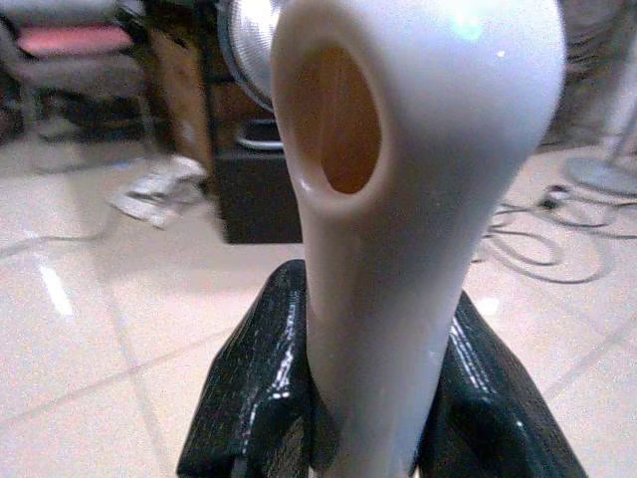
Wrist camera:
i need the depth for the surface at 64,398
I need it in mm. No need to be exact. Answer in JSON. -> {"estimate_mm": 803}
What's the camera's distance to the surface at 168,190 in mm? No need to be exact. Answer in JSON. -> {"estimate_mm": 1272}
What's the distance between the surface at 304,310 and the surface at 412,361 in mm? No need to be exact. Answer in JSON. -> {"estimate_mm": 19}
From the camera, how far is the surface at 458,371 in mm? No need to be exact. Answer in JSON. -> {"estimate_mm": 58}
Depth of the surface at 304,310 from the viewer in mm? No need to be exact. Answer in JSON. -> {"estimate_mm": 66}
Between the surface at 461,94 and the surface at 135,457, which is at greater depth? Answer in JSON. -> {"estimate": "surface at 135,457"}
Along the viewing direction, how far away is the surface at 412,361 in mm? No need to be exact. Answer in JSON. -> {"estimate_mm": 55}
